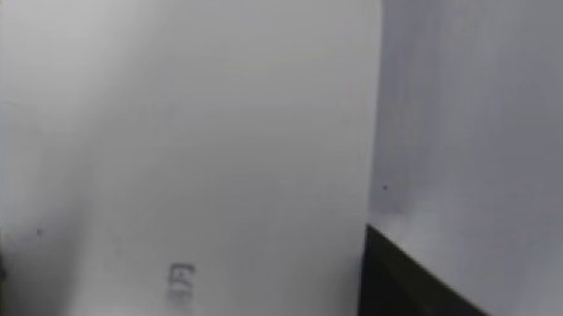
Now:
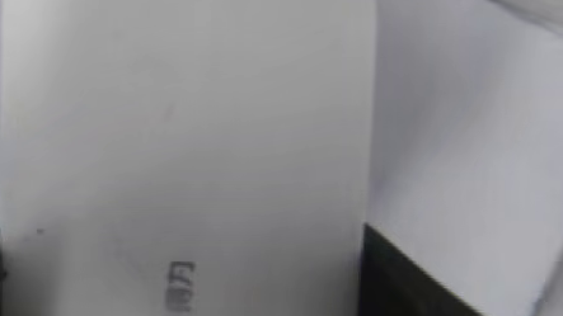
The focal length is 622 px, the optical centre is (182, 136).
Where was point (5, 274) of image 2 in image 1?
on the gripper
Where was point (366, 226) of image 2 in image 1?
on the gripper
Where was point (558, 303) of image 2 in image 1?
out of view
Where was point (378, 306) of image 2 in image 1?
on the gripper
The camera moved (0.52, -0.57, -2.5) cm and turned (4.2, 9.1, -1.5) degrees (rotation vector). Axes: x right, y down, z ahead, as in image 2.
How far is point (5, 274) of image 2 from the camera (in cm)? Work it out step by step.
Match in image 1: it moves with the camera, so can't triangulate
Estimated depth ≈ 10.5 cm
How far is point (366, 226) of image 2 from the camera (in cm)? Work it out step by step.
Match in image 1: it moves with the camera, so can't triangulate
Estimated depth ≈ 11.3 cm
